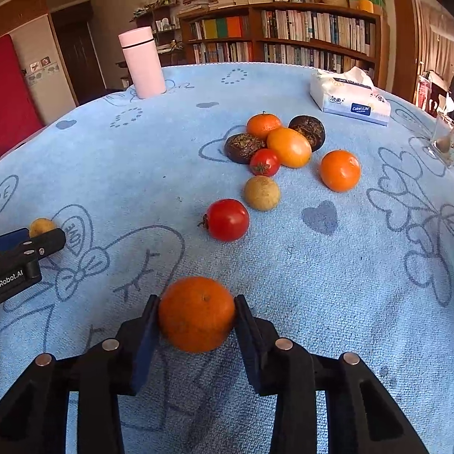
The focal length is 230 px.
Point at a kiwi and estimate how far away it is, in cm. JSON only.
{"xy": [239, 147], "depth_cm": 19.7}
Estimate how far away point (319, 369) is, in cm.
6.5
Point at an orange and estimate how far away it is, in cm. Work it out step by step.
Position in the image: (196, 308)
Edge pixels: (158, 314), (234, 314)
Apparent size = 234 − 158 = 76 px
True size ≈ 3.6 cm
Depth = focal length × true size ÷ apparent size = 230 × 3.6 ÷ 76 = 10.9 cm
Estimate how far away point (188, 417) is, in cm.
9.1
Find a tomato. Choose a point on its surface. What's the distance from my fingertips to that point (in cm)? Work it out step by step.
Where the fingertips would meet: at (196, 307), depth ≈ 12.9 cm
Tomato: at (225, 221), depth ≈ 14.4 cm
Ahead = object depth − fingertip depth = 14.4 − 12.9 = 1.5 cm
Right of the fingertips ≈ 1.8 cm
Down from the fingertips ≈ -5.1 cm
Distance = √(ahead² + right² + down²) = √(1.5² + 1.8² + (-5.1)²) = 5.6 cm
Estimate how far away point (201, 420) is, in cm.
8.9
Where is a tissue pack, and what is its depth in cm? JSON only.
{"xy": [351, 95], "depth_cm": 22.3}
